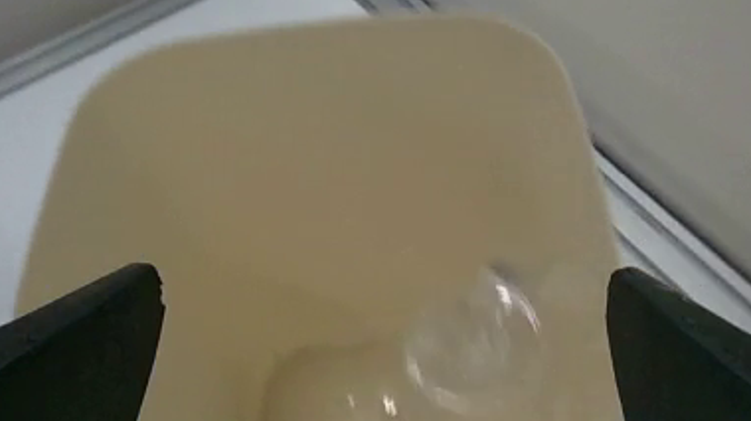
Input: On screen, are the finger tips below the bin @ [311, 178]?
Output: yes
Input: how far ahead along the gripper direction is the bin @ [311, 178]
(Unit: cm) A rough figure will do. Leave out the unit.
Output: 18
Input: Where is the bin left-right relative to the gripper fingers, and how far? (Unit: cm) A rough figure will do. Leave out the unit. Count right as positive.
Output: -5
